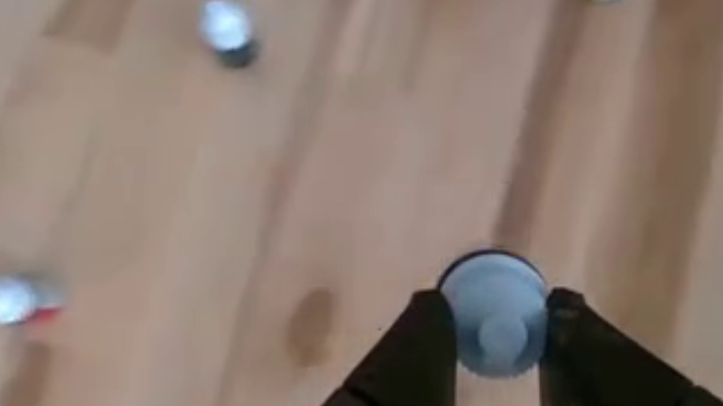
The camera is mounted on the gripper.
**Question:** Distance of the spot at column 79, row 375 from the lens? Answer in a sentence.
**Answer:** The spot at column 79, row 375 is at a depth of 12.6 inches.

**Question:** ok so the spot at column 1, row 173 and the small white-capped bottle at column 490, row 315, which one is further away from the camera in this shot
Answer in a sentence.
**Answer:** Of the spot at column 1, row 173 and the small white-capped bottle at column 490, row 315, the one sitting further away is the spot at column 1, row 173.

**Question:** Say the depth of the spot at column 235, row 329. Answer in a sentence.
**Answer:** Relative to the camera, the spot at column 235, row 329 sits at a depth of 12.6 inches.

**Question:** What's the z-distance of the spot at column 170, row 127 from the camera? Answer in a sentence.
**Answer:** In this image, the depth of the spot at column 170, row 127 is roughly 13.2 inches.

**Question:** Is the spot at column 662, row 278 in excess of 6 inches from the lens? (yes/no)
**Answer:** yes

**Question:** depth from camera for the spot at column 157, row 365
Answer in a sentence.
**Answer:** The estimated depth of the spot at column 157, row 365 from the camera is 12.6 inches.

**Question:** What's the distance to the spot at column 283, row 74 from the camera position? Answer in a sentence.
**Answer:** The estimated depth of the spot at column 283, row 74 from the camera is 13.2 inches.

